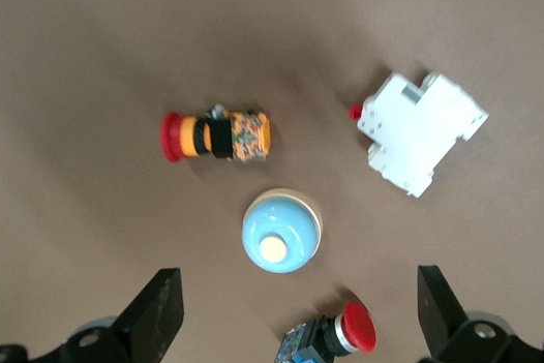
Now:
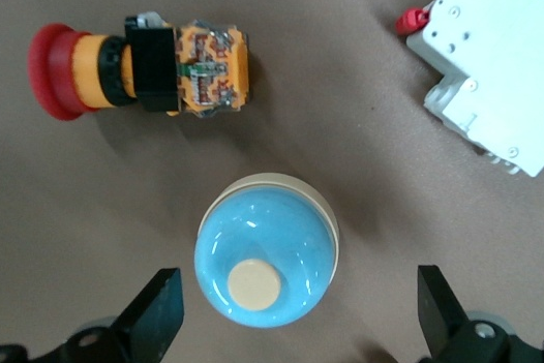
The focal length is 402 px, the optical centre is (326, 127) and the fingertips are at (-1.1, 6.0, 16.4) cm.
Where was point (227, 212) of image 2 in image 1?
[259, 211]
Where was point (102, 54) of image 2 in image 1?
[195, 130]
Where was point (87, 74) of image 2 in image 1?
[187, 140]
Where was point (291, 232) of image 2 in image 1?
[293, 223]
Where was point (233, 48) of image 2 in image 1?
[261, 127]
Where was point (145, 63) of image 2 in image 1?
[216, 136]
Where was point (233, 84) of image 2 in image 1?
[261, 145]
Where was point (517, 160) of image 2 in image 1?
[409, 189]
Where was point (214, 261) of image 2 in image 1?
[252, 236]
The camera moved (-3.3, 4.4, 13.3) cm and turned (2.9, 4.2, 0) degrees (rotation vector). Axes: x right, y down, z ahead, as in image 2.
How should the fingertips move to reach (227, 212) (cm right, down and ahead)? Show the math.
Same point in image 1: (259, 211)
Lens distortion: small
Corrected for the turn = (259, 211) rotated by (-2.9, -4.2, 0) degrees = (227, 234)
Disparity in y = 234 - 212 = 22 px
Pixels from centre = 234 - 127 = 107 px
Depth = (focal length × move down - pixels from centre × move ahead) / disparity = (402 × 4.4 - 107 × 13.3) / 22 = (1768.8 - 1423.1) / 22 = 345.7 / 22 = 15.7 cm
Right of the camera = (x - centre x) × depth / focal length = (227 - 326) × 15.7 / 402 = -3.9 cm
Down from the camera = (y - centre y) × depth / focal length = (212 - 127) × 15.7 / 402 = 3.3 cm
Offset = (right, down, depth) - fingertips = (-3.9, 3.3, 15.7) - (-1.1, 6.0, 16.4) = (-2.8, -2.7, -0.7) cm
If I closed now, would that point be between the fingertips? no
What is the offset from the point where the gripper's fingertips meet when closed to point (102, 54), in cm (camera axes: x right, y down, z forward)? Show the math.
Same point in image 1: (195, 130)
Lens distortion: small
Corrected for the turn = (195, 130) rotated by (-2.9, -4.2, 0) degrees = (161, 151)
Disparity in y = 151 - 54 = 97 px
Pixels from centre = 151 - 127 = 24 px
Depth = (focal length × move down - pixels from centre × move ahead) / disparity = (402 × 4.4 - 24 × 13.3) / 97 = (1768.8 - 319.2) / 97 = 1449.6 / 97 = 14.9 cm
Right of the camera = (x - centre x) × depth / focal length = (102 - 326) × 14.9 / 402 = -8.3 cm
Down from the camera = (y - centre y) × depth / focal length = (54 - 127) × 14.9 / 402 = -2.7 cm
Offset = (right, down, depth) - fingertips = (-8.3, -2.7, 14.9) - (-1.1, 6.0, 16.4) = (-7.2, -8.7, -1.5) cm
If I closed now, would that point be between the fingertips? no
